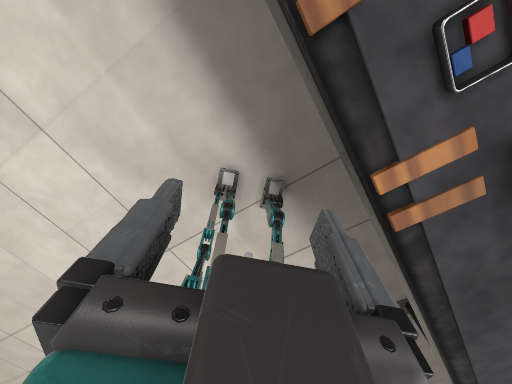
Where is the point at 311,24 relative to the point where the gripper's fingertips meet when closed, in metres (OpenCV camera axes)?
(0.069, -0.211, 0.107)

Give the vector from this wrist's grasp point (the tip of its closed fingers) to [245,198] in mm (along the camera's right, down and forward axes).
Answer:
(-62, 27, 1247)

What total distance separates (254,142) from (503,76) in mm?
1008

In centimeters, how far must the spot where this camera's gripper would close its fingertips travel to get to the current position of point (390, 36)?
28.7

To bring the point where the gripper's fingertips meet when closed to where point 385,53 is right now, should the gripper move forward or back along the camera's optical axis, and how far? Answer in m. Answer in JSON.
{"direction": "forward", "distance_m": 0.124}

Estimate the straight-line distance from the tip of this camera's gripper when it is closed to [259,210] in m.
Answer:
1.293

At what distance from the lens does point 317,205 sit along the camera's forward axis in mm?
1425

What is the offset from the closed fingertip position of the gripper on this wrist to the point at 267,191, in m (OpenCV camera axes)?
(0.073, -0.017, 1.196)

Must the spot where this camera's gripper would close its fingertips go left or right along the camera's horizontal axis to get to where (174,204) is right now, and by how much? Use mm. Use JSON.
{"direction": "left", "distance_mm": 45}

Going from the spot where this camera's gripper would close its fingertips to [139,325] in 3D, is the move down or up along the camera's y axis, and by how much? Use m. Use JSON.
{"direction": "down", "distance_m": 0.020}

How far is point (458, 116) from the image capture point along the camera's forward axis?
316 mm

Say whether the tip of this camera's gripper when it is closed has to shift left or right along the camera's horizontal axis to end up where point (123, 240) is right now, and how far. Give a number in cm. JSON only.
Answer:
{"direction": "left", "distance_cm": 4.9}

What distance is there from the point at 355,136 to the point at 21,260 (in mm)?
2383

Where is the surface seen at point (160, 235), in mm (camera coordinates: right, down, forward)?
(-50, 23, 119)

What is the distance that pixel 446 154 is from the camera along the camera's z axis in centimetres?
33.9

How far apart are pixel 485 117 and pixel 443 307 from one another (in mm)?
444

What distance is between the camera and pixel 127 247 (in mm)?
89

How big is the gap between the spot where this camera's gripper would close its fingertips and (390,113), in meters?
0.278

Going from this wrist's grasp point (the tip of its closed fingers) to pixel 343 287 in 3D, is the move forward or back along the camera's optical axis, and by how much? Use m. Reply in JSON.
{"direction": "back", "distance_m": 0.047}

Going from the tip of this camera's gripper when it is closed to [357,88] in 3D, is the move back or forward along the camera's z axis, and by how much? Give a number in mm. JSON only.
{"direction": "forward", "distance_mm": 150}
